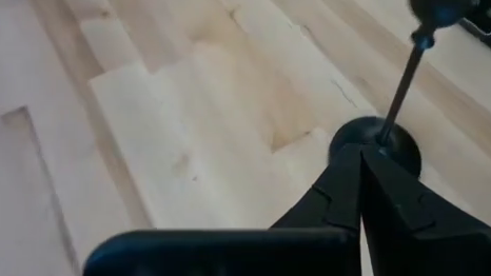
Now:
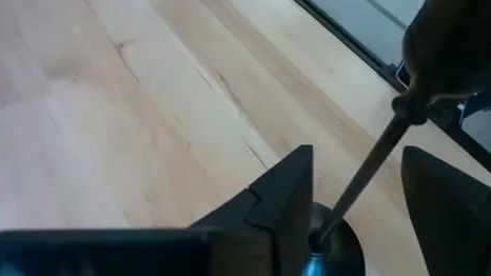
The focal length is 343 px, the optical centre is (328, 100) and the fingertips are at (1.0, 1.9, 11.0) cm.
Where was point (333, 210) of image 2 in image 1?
[387, 116]
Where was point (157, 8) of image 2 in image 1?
out of view
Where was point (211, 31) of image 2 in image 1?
out of view
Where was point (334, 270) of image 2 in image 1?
[395, 161]
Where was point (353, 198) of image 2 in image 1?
[399, 104]
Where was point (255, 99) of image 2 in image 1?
[333, 43]
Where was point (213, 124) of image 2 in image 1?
[304, 65]
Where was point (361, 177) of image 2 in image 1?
[401, 88]
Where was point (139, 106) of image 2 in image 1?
[252, 56]
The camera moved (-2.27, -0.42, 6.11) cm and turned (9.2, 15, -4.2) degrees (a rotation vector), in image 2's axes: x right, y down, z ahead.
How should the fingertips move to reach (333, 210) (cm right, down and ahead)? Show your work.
Match in image 1: (387, 116)
Lens distortion: small
Corrected for the turn = (387, 116) rotated by (-9.2, -15, 4.2) degrees = (293, 173)
Disparity in x = 293 - 333 = -40 px
Pixels from centre = 293 - 328 = -35 px
Depth = (focal length * move right - pixels from centre * move ahead) / disparity = (343 * (-2.27) - (-35) * 6.11) / (-40) = (-778.61 - (-213.85)) / (-40) = -564.76 / (-40) = 14.1 cm
Right of the camera = (x - centre x) * depth / focal length = (333 - 328) * 14.1 / 343 = 0.2 cm
Down from the camera = (y - centre y) * depth / focal length = (210 - 100) * 14.1 / 343 = 4.5 cm
Offset = (right, down, depth) - fingertips = (0.2, 4.5, 14.1) - (1.0, 1.9, 11.0) = (-0.8, 2.6, 3.1) cm
Between the fingers? no
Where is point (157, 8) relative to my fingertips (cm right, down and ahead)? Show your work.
Match in image 1: out of view, so can't triangulate
Depth ≈ 29.2 cm
Right of the camera ≈ -14.7 cm
Down from the camera ≈ -7.9 cm
Offset = (right, down, depth) - fingertips = (-14.7, -7.9, 29.2) - (1.0, 1.9, 11.0) = (-15.7, -9.8, 18.2) cm
Between the fingers? no
